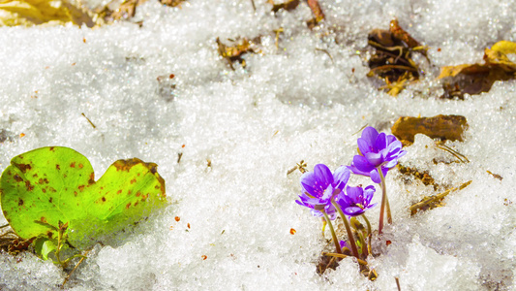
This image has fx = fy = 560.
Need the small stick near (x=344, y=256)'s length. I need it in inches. 0.8
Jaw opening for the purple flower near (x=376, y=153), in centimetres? 2.3
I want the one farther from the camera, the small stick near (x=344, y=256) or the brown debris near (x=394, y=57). brown debris
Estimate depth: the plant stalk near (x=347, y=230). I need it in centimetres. 24.8
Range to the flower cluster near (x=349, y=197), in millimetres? 248
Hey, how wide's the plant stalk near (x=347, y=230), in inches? 0.1
